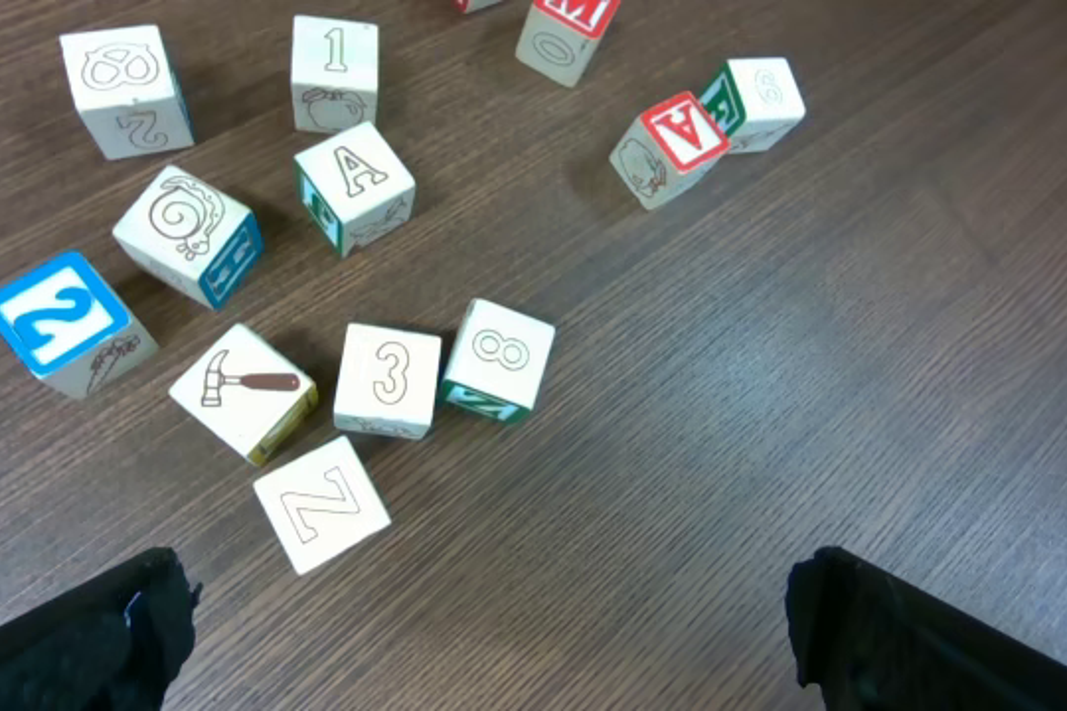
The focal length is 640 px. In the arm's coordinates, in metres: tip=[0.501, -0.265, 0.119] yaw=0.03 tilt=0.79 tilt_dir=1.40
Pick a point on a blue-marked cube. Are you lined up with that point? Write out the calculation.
Blue-marked cube: at (78, 338)
Spot straight below the gripper: (421, 570)
Error right in the image ≈ -0.106 m
Error up in the image ≈ 0.064 m
Image right, in the arm's axes = (cos(yaw), sin(yaw)) = (cos(0.03), sin(0.03)) = (1.000, 0.030)
Image up, in the arm's axes = (-sin(yaw), cos(yaw)) = (-0.030, 1.000)
Move = error right · image right + error up · image up = -0.106 · (1.000, 0.030) + 0.064 · (-0.030, 1.000) = (-0.108, 0.061) m
New position = tip + move = (0.501, -0.265) + (-0.108, 0.061) = (0.393, -0.204) m
Length of the move = √((-0.108)² + 0.061²) = 0.124 m
Lined up (within 0.02 m)? 0.124 ≥ 0.02, so no
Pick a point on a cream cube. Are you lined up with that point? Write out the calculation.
Cream cube: at (242, 392)
Spot straight below the gripper: (421, 570)
Error right in the image ≈ -0.059 m
Error up in the image ≈ 0.051 m
Image right, in the arm's axes = (cos(yaw), sin(yaw)) = (cos(0.03), sin(0.03)) = (1.000, 0.030)
Image up, in the arm's axes = (-sin(yaw), cos(yaw)) = (-0.030, 1.000)
Move = error right · image right + error up · image up = -0.059 · (1.000, 0.030) + 0.051 · (-0.030, 1.000) = (-0.061, 0.049) m
New position = tip + move = (0.501, -0.265) + (-0.061, 0.049) = (0.440, -0.216) m
Length of the move = √((-0.061)² + 0.049²) = 0.078 m
Lined up (within 0.02 m)? 0.078 ≥ 0.02, so no
